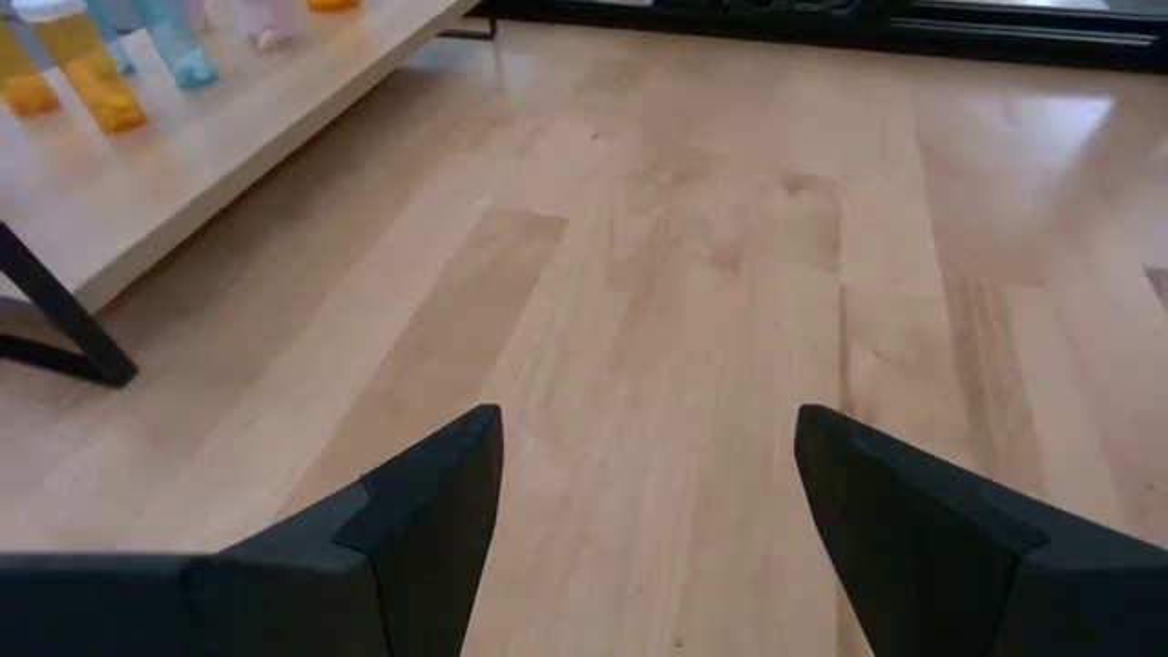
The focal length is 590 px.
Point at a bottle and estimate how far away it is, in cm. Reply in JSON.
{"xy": [92, 62], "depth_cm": 28.8}
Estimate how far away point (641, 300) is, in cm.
27.6
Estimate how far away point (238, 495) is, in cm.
20.9
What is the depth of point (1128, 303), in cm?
26.8
